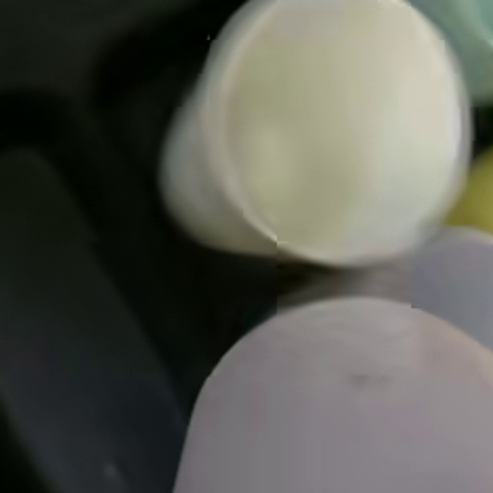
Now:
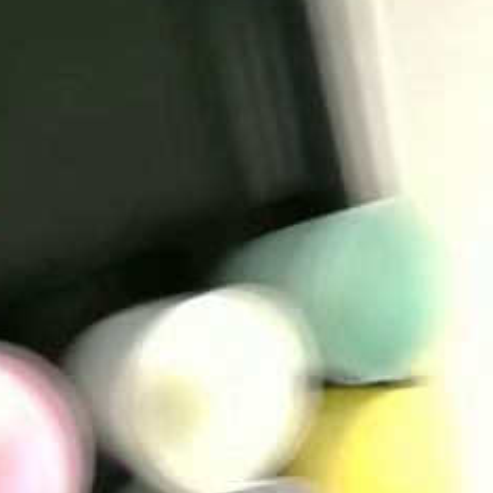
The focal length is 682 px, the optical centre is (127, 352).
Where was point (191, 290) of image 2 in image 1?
hidden
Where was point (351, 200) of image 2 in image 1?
out of view
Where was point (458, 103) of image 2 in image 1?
out of view
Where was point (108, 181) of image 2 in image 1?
out of view
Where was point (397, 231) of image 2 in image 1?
out of view
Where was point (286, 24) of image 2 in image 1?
out of view
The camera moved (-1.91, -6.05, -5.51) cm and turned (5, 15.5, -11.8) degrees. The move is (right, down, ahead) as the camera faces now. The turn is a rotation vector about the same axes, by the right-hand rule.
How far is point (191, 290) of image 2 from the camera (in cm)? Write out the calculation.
Same point in image 1: hidden, so can't triangulate
Depth ≈ 36.0 cm
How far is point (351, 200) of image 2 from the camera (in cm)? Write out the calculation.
Same point in image 1: out of view, so can't triangulate
Depth ≈ 36.4 cm
